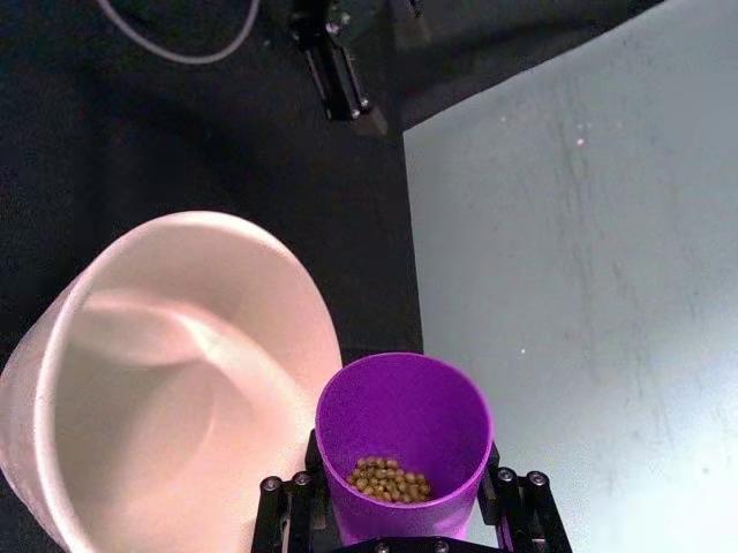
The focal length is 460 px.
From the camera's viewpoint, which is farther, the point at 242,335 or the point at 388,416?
the point at 242,335

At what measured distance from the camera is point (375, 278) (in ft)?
1.42

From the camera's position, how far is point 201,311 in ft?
0.74

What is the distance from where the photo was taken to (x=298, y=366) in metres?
0.23

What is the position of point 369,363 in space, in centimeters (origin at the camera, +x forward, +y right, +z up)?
(15.8, 0.1, -3.0)

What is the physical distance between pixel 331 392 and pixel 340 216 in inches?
10.62

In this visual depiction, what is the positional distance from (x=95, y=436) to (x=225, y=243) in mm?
93

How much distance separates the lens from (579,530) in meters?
0.64

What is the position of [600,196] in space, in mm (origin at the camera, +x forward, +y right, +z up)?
(700, 360, 125)

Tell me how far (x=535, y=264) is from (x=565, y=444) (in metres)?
0.28

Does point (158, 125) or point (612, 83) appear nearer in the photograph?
point (158, 125)

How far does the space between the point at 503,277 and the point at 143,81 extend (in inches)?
24.64

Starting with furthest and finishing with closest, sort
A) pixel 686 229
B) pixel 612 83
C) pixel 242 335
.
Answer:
pixel 612 83, pixel 686 229, pixel 242 335

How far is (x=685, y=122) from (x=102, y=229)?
0.77 metres

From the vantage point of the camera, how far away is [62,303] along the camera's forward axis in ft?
0.41

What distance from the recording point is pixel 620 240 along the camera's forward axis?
0.68 meters

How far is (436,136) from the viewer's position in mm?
869

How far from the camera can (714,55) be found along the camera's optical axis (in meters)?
0.66

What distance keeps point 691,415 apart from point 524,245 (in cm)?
32.8

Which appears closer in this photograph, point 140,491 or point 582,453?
point 140,491

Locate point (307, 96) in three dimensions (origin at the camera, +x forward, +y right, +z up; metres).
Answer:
(0.392, -0.052, 0.157)

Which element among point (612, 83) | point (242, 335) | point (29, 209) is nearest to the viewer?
point (29, 209)

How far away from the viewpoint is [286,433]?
218mm
